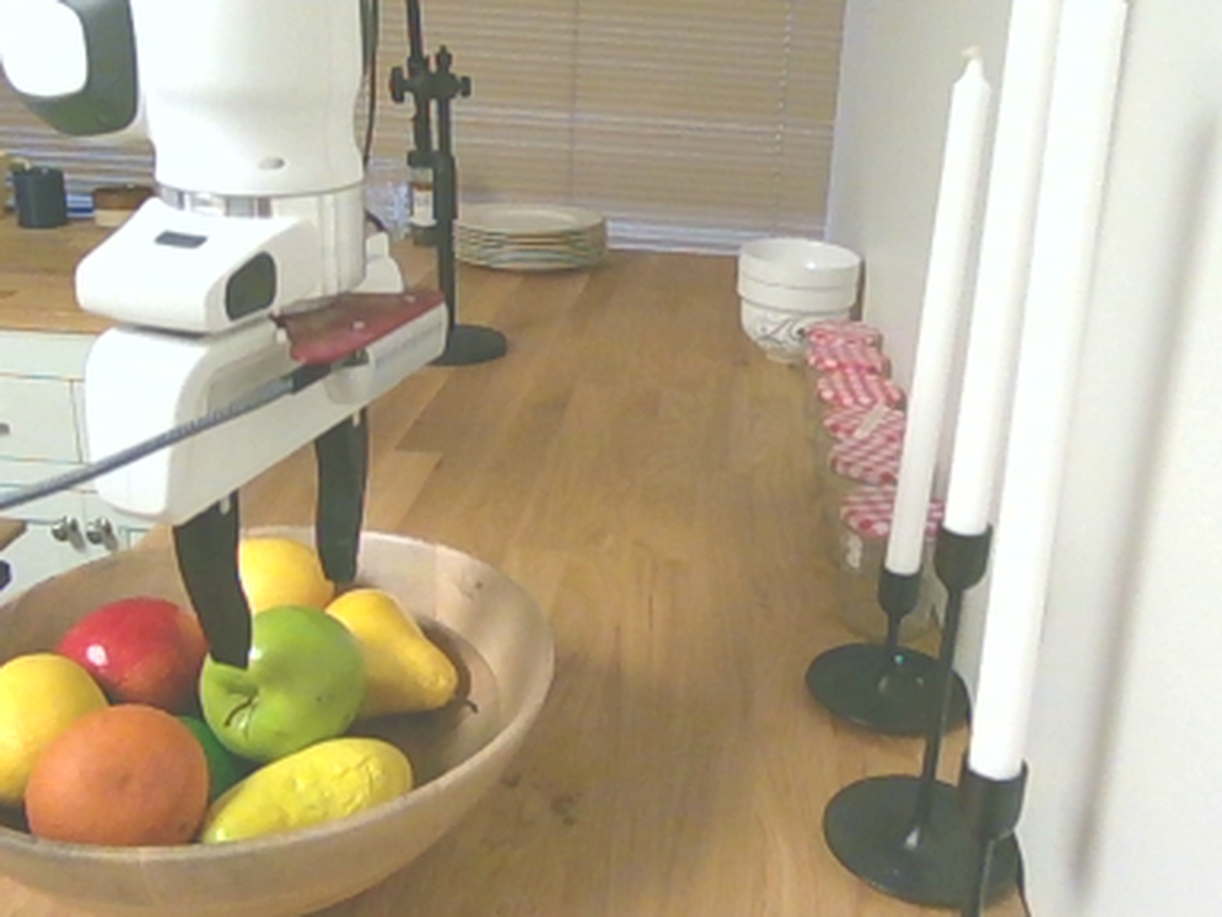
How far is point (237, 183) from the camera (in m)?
0.50
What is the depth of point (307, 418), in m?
0.57
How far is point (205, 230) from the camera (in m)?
0.50
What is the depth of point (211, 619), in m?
0.57
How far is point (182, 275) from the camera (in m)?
0.48
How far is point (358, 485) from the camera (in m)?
0.64
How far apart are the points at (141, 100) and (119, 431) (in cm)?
13.8
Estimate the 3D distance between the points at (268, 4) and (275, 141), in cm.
5.3
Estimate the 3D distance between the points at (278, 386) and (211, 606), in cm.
10.5
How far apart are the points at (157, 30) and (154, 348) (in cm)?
12.6
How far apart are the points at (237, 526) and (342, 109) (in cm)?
18.7
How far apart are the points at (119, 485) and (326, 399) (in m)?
0.12
